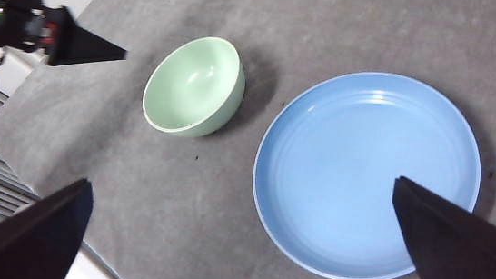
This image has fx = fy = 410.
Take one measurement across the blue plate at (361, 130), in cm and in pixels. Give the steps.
Physical size: about 19.6 cm
Edges: (285, 254), (440, 94)
Apparent size = sqrt((440 - 285)^2 + (254 - 94)^2) = 223 px
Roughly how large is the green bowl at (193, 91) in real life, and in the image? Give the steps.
Physical size: about 13.3 cm
Edges: (157, 128), (236, 50)
Apparent size = sqrt((236 - 157)^2 + (128 - 50)^2) = 111 px
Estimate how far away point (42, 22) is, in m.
0.441
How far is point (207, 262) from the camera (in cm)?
40.9
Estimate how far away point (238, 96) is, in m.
0.476
